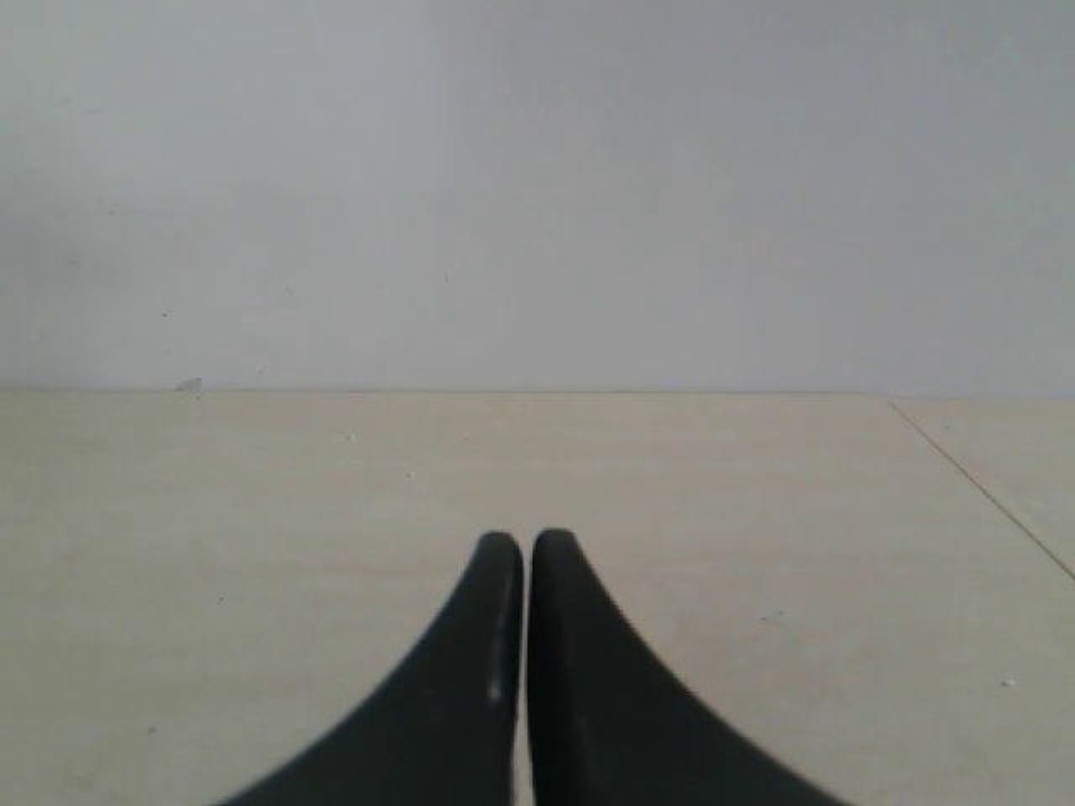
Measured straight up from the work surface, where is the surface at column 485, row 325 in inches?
It's 2.3 inches up.

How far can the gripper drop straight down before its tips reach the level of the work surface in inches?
The drop is 8.1 inches.

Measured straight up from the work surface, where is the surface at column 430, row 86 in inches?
Its height is 9.6 inches.

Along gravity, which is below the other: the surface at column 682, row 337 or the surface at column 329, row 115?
The surface at column 682, row 337 is lower.

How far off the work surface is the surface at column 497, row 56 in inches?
It's 10.4 inches up.

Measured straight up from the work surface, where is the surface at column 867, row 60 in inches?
Its height is 10.6 inches.

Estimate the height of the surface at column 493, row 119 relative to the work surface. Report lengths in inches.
It's 8.7 inches up.

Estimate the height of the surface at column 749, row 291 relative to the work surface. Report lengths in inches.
It's 3.6 inches up.

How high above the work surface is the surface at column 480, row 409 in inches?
It's 0.0 inches up.

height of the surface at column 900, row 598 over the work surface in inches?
It's 0.0 inches up.

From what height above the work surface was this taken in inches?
The camera is at 11.0 inches.

